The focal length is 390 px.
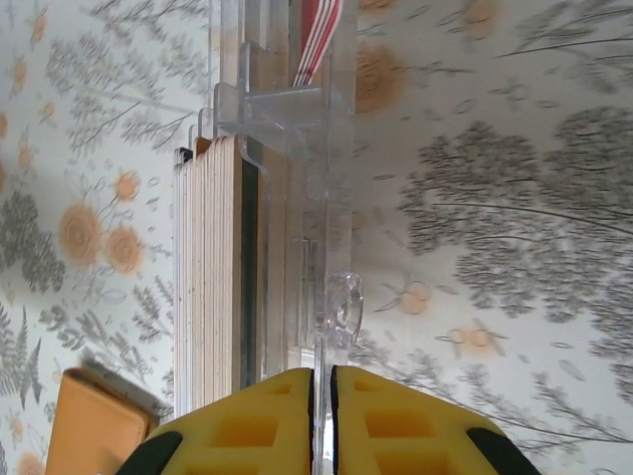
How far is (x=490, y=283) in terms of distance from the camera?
0.512 feet

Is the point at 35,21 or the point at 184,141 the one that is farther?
the point at 35,21

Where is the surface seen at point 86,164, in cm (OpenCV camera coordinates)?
(-14.7, -4.7, 25.0)

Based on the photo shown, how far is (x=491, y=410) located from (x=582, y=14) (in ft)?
0.503

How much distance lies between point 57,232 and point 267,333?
0.734ft

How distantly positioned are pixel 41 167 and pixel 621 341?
0.338m

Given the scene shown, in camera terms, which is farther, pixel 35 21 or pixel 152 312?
pixel 35 21

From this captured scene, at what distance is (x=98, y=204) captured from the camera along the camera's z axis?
0.810 feet

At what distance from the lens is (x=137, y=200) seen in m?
0.233

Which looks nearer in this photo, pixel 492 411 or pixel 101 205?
pixel 492 411

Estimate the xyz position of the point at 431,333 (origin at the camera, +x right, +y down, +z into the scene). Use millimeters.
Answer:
(49, 41, 166)

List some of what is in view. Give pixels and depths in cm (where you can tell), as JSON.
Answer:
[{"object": "clear plastic tray", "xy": [294, 147]}, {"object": "thin rectangular plastic credit cards", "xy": [209, 267], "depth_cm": 11.1}]

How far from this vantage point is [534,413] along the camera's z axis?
0.498 ft

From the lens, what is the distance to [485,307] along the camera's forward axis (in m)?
0.157

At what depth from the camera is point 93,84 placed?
24.3 centimetres

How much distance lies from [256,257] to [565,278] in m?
0.115

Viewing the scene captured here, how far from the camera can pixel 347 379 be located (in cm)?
8.2

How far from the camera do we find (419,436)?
2.76 inches
